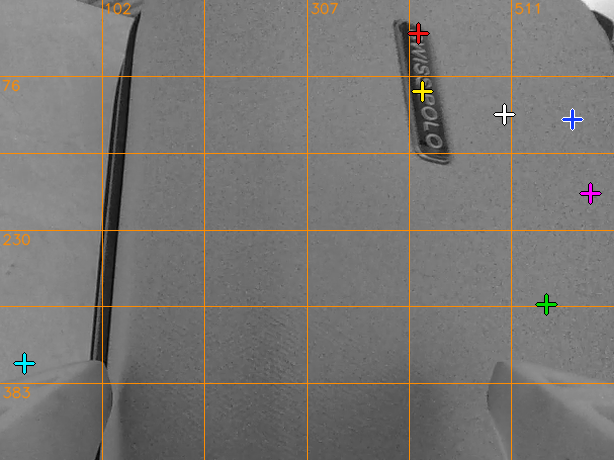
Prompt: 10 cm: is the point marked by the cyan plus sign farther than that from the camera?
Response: yes

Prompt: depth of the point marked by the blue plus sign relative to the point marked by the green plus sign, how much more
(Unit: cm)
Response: 4

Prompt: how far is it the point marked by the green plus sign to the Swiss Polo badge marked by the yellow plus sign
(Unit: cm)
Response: 9

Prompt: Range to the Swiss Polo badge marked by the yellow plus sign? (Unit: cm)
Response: 15

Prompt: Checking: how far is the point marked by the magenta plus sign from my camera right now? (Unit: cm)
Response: 16

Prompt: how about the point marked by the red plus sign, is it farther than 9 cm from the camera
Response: yes

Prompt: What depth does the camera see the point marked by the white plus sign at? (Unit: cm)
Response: 16

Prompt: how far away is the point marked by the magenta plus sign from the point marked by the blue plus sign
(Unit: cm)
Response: 4

